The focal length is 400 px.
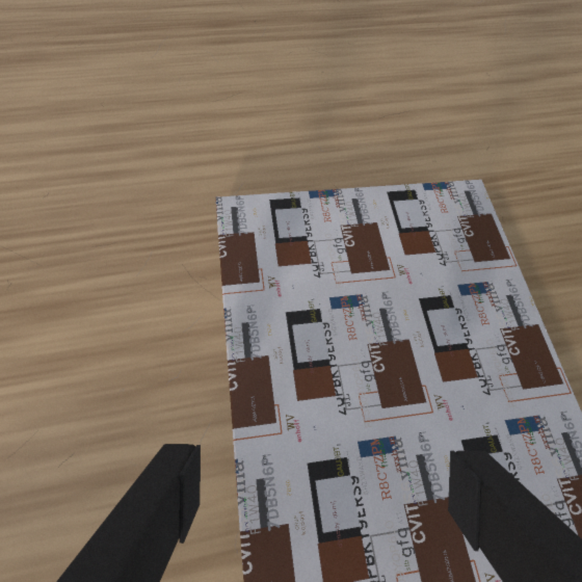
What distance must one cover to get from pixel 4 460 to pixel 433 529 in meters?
0.17

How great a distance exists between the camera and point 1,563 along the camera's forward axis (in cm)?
15.4

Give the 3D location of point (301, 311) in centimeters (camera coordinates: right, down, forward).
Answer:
(0.5, 0.9, 18.1)

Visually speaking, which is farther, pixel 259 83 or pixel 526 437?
pixel 259 83

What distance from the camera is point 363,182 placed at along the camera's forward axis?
247mm

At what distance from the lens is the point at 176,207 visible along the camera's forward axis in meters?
0.23

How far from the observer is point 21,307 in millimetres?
198

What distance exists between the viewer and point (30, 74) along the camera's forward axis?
0.27m

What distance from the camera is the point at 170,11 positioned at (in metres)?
0.31

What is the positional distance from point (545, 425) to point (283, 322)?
0.12 m

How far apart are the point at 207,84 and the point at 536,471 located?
0.29m

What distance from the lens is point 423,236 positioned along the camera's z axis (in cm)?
20.3

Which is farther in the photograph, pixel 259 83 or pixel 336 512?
pixel 259 83

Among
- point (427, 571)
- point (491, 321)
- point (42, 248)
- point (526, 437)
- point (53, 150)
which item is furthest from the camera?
point (53, 150)

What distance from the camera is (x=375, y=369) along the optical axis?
172 millimetres

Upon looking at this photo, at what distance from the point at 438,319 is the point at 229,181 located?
143 millimetres

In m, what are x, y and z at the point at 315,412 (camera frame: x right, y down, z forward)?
(0.010, 0.049, 0.162)
